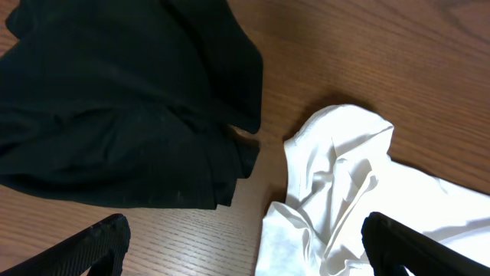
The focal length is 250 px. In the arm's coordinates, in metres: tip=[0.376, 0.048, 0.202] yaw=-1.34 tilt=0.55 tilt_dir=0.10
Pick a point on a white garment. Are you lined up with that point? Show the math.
White garment: pixel (347, 183)
Spot straight below the gripper: (232, 183)
Gap right in the picture ≈ 0.137 m
Gap up in the picture ≈ 0.001 m
Picture right, in the arm's axes = (cos(yaw), sin(yaw)) = (cos(-1.34), sin(-1.34)) = (0.229, -0.973)
Picture up, in the arm's axes = (-sin(yaw), cos(yaw)) = (0.973, 0.229)
Move = gap right * picture right + gap up * picture up = 0.137 * (0.229, -0.973) + 0.001 * (0.973, 0.229) = (0.032, -0.133) m
Target = tip + move = (0.376, 0.048) + (0.032, -0.133) = (0.408, -0.085) m
Distance to move = sqrt(0.032^2 + (-0.133)^2) = 0.137 m
Lined up (within 0.02 m)? 0.137 >= 0.02, so no
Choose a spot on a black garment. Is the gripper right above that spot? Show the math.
Black garment: pixel (132, 73)
Spot straight below the gripper: (232, 183)
Gap right in the picture ≈ -0.102 m
Gap up in the picture ≈ 0.110 m
Picture right, in the arm's axes = (cos(yaw), sin(yaw)) = (cos(-1.34), sin(-1.34)) = (0.229, -0.973)
Picture up, in the arm's axes = (-sin(yaw), cos(yaw)) = (0.973, 0.229)
Move = gap right * picture right + gap up * picture up = -0.102 * (0.229, -0.973) + 0.110 * (0.973, 0.229) = (0.084, 0.124) m
Target = tip + move = (0.376, 0.048) + (0.084, 0.124) = (0.460, 0.172) m
Distance to move = sqrt(0.084^2 + 0.124^2) = 0.150 m
Lined up (within 0.02 m)? 0.150 >= 0.02, so no
